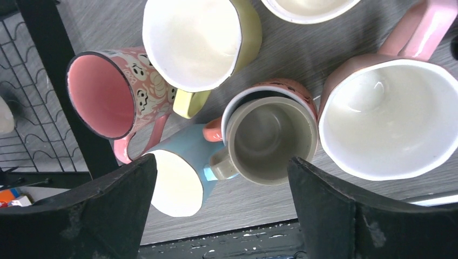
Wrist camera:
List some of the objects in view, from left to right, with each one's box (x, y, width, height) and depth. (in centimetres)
1. black wire rack: [0, 0, 117, 190], 45.3 cm
2. pink cartoon mug: [66, 47, 110, 116], 25.9 cm
3. yellow mug: [143, 0, 119, 119], 22.4 cm
4. light blue mug: [146, 124, 78, 93], 23.7 cm
5. pink mug: [203, 78, 115, 67], 23.5 cm
6. gray mug: [210, 97, 108, 88], 21.3 cm
7. pink mug: [319, 0, 139, 181], 21.7 cm

